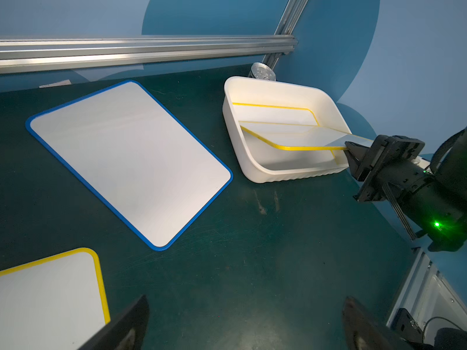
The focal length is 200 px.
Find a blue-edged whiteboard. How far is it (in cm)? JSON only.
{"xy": [114, 135], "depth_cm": 35.2}
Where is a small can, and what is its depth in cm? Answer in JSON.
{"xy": [260, 72], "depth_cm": 50.2}
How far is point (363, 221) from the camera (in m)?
0.506
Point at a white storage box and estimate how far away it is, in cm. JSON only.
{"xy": [258, 100], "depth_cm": 50.2}
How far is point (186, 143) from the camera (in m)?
0.400
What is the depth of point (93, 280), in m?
0.264
